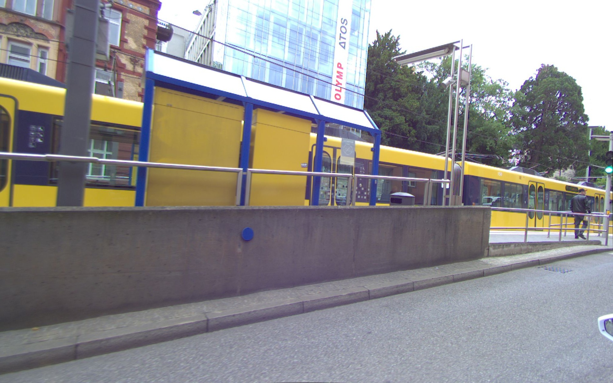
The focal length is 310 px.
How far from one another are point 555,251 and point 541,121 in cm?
5304

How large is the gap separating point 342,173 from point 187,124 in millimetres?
2415

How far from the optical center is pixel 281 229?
432cm

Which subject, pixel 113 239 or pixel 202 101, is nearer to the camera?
pixel 113 239

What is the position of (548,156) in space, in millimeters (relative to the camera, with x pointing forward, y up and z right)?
(45812, 5243, 34953)

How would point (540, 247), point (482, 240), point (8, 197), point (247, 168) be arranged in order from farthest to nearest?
point (540, 247)
point (482, 240)
point (8, 197)
point (247, 168)

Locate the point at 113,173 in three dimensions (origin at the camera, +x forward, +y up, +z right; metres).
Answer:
(6.01, 0.38, -3.74)

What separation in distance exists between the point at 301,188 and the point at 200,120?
5.73ft

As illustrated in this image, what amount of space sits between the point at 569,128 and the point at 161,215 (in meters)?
59.2

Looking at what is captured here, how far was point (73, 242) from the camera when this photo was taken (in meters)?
3.13

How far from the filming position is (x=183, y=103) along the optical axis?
3.93 m

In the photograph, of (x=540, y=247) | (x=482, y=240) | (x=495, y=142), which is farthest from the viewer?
(x=495, y=142)

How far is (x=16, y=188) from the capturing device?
208 inches

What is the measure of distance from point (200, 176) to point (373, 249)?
2896mm

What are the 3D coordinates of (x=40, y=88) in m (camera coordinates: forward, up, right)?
(5.41, 1.75, -4.62)

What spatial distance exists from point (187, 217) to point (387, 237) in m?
3.23

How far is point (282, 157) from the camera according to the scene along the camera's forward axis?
4.71 metres

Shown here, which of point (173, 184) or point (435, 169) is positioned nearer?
point (173, 184)

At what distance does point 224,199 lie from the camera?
4.26 meters

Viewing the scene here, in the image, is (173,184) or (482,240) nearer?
(173,184)

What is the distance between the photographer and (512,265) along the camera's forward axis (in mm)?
6479

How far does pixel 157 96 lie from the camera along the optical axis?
3800mm

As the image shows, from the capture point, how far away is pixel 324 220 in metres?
4.66
